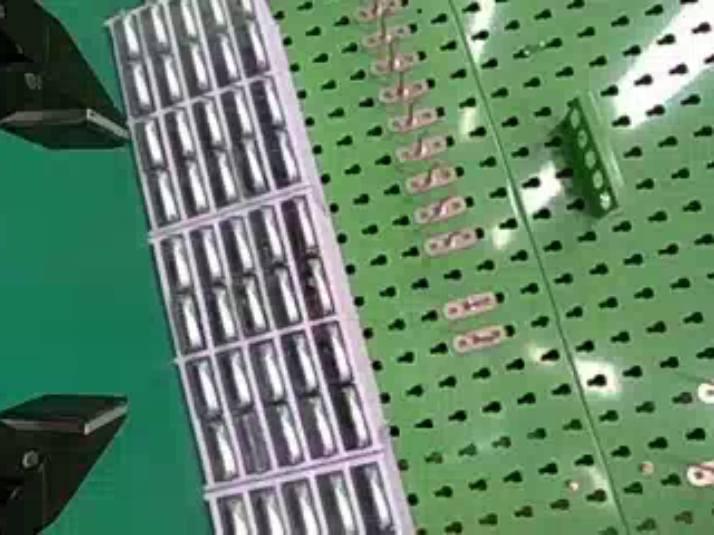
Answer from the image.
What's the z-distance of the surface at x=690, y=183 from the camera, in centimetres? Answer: Its depth is about 70.0 cm.
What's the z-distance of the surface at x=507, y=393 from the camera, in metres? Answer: Roughly 0.698 m from the viewpoint.
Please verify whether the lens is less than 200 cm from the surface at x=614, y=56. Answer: yes
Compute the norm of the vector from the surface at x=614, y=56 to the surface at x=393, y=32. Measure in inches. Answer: They're about 13.2 in apart.
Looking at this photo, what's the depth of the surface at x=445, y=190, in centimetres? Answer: Looks like 74.1 cm.
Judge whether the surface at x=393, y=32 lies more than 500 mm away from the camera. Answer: yes
